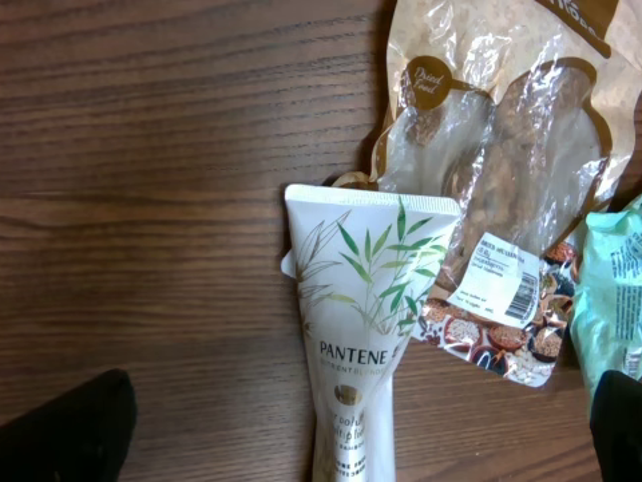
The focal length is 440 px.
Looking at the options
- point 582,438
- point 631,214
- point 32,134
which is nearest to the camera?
point 32,134

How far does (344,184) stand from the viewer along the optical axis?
0.685 feet

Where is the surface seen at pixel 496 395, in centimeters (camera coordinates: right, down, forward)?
(10.8, 9.5, 25.8)

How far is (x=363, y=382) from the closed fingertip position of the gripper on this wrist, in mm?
113

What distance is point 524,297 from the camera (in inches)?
8.47

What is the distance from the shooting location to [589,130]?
21.7 cm

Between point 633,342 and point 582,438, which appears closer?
point 633,342

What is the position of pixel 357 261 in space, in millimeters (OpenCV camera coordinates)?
(17, 9, 198)

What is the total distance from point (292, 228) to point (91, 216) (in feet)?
0.30

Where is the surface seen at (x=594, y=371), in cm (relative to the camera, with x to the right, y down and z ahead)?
(15.2, 7.3, 22.8)

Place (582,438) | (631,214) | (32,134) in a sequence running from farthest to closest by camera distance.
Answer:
1. (582,438)
2. (631,214)
3. (32,134)

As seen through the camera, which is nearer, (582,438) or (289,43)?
(289,43)

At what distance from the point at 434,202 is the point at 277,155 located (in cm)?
7.9

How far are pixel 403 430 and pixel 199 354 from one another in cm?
12.5

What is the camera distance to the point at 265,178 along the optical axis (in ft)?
0.70

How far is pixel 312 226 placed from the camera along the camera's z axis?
0.20m

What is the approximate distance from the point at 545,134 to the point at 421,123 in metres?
0.07

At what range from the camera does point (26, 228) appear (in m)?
0.20

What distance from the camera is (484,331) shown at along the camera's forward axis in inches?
8.53

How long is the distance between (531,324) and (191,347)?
176mm

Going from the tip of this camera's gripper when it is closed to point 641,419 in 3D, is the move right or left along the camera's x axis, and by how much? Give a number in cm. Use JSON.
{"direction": "right", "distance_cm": 4.8}

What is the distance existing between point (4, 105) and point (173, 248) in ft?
0.29

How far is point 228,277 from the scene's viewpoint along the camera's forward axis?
22.0cm

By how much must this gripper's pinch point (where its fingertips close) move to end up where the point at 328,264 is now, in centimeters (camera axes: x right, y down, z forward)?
(-0.3, -2.3, 10.2)

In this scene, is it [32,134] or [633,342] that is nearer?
[32,134]

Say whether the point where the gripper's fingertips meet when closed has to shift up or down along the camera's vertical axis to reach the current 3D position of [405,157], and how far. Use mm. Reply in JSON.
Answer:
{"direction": "up", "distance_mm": 73}

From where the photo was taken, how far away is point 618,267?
225 mm
